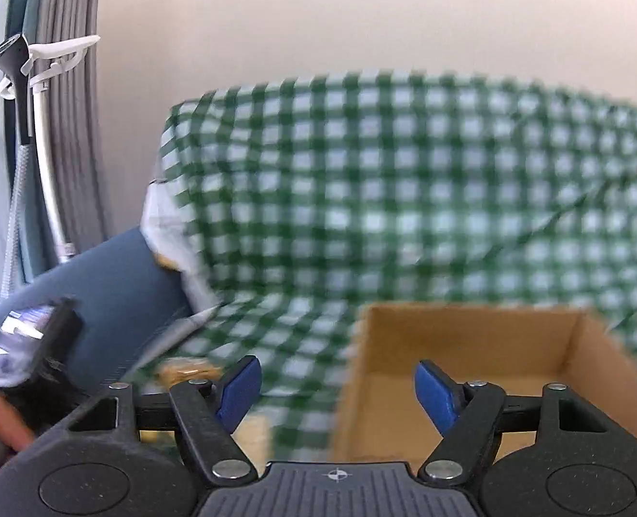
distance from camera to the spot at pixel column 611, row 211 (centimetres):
51.2
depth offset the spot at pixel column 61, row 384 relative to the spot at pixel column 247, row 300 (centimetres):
-47.4
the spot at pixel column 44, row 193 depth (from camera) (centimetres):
66.5
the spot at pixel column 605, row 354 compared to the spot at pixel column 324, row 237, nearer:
spot at pixel column 605, row 354
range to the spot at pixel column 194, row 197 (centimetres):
62.1
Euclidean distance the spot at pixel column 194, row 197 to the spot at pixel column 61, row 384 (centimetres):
46.7
